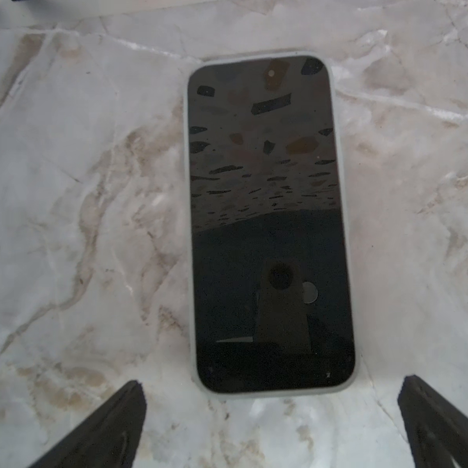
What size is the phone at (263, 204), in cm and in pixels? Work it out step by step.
Actual size: about 14.9 cm
Endpoints: (253, 57), (276, 394)
Apparent size = sqrt((276 - 253)^2 + (394 - 57)^2) = 338 px
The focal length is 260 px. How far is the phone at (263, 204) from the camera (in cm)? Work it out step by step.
Distance = focal length * actual size / apparent size = 260 * 14.9 / 338 = 11.5 cm
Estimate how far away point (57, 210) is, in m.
0.138
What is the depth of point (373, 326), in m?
0.124
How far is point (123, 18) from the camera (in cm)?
15.1
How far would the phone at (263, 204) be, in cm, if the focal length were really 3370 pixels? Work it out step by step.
Distance = focal length * actual size / apparent size = 3370 * 14.9 / 338 = 148.6 cm
